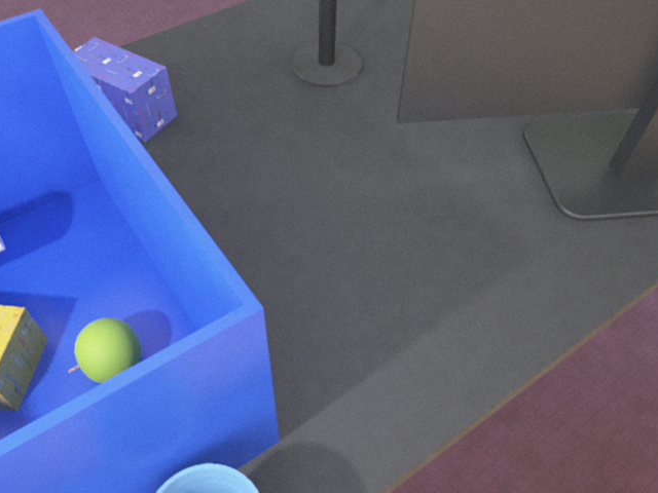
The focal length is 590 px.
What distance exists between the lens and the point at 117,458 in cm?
35.9

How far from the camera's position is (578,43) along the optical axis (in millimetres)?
585

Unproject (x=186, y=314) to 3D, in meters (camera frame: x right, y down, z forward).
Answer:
(-0.145, 0.069, 0.589)

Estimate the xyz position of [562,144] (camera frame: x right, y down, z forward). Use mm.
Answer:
(292, -128, 748)

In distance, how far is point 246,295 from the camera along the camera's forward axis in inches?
13.66

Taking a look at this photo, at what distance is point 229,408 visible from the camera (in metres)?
0.407

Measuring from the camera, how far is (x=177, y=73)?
84.2 centimetres

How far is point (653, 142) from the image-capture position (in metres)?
0.669

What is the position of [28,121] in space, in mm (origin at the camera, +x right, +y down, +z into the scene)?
(-313, -130, 596)

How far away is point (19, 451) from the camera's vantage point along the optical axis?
29.1cm

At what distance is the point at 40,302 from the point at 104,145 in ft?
0.610

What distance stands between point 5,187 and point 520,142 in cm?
62.0

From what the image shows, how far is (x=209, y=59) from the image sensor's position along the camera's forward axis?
2.838 feet

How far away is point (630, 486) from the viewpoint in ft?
4.441
